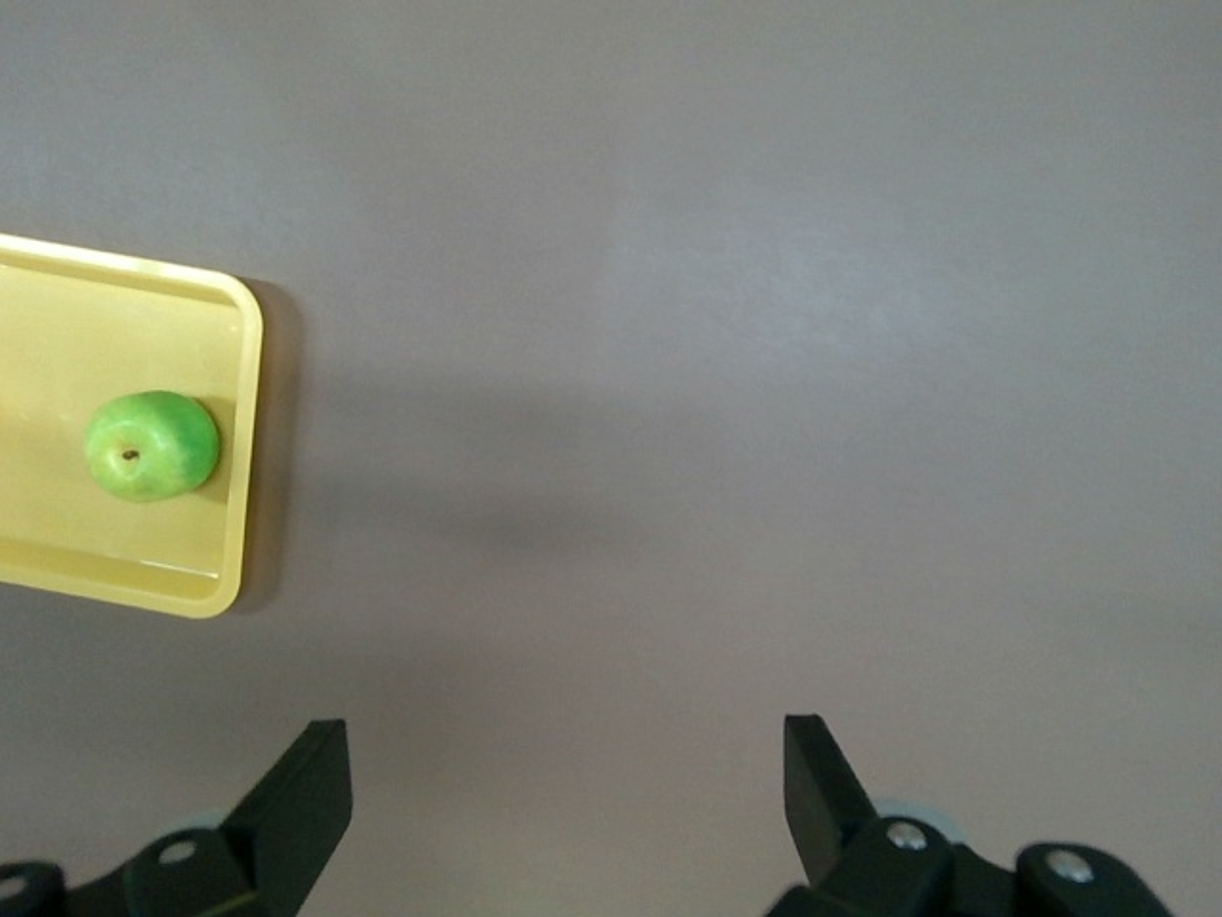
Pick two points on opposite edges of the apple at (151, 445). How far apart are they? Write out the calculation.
Physical span ≈ 7.5 cm
Opposite edges: (141, 392), (162, 497)
Span in the image = √((162 - 141)² + (497 - 392)²) = 107 px
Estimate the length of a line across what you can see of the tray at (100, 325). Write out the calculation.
Physical span ≈ 25.7 cm
Opposite edges: (105, 600), (133, 258)
Span in the image = √((133 - 105)² + (600 - 258)²) = 343 px
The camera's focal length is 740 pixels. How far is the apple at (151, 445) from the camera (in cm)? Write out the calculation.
Depth = focal length × physical span / span in the image = 740 × 7.5 / 107 = 51.9 cm
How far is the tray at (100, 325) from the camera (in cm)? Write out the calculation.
Depth = focal length × physical span / span in the image = 740 × 25.7 / 343 = 55.4 cm
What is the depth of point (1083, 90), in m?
0.486
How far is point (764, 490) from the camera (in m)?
0.545
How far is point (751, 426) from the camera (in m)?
0.538
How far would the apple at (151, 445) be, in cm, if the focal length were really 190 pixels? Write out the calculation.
Depth = focal length × physical span / span in the image = 190 × 7.5 / 107 = 13.3 cm
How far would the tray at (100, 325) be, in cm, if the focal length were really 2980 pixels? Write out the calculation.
Depth = focal length × physical span / span in the image = 2980 × 25.7 / 343 = 223.3 cm
